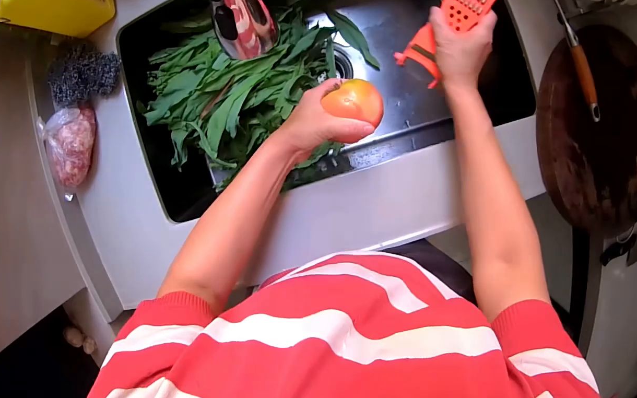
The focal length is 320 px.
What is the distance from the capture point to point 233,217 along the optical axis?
0.342m

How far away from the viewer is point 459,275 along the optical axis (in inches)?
16.69

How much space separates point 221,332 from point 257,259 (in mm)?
240

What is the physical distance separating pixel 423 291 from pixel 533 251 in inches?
5.08

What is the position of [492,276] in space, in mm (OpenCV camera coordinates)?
(181, 82, 292)

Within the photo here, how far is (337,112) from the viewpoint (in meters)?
0.359

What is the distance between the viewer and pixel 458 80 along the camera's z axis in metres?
0.324

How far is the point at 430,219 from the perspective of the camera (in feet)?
1.463

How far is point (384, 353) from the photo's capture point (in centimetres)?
21.7

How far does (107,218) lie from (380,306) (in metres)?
0.463

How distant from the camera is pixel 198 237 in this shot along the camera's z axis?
13.26 inches

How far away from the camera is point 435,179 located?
1.422 ft

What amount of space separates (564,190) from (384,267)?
322 mm

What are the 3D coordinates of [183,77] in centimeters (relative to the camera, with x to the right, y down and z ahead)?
(-23.5, -21.1, 49.6)

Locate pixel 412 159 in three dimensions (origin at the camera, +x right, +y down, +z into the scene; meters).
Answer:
(0.130, -0.054, 0.429)

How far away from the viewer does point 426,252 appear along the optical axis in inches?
17.50
